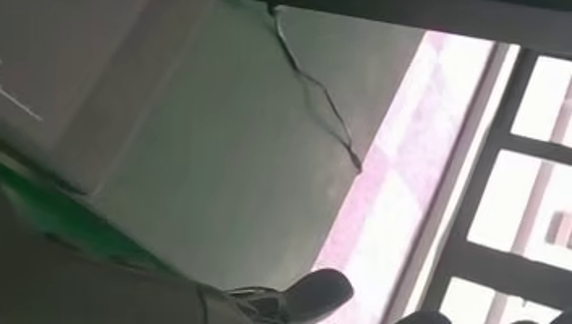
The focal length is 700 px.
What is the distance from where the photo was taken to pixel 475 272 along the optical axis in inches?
123.73

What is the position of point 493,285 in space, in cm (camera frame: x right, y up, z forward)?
(94.8, -57.0, 308.7)

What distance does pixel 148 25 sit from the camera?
1.403 ft

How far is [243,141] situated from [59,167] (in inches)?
7.89

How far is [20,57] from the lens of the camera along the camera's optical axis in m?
0.369

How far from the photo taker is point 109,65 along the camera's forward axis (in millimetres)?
413

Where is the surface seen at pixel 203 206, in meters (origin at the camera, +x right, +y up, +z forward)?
(-0.060, -0.034, 0.566)

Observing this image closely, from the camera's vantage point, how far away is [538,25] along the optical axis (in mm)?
317

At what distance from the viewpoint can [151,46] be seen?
17.05 inches

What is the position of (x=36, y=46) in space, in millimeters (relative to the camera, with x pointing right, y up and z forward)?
(-120, 58, 375)

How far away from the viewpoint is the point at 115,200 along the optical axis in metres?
0.493

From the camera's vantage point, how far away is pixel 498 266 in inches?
122.58

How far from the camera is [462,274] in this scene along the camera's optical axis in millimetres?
3162
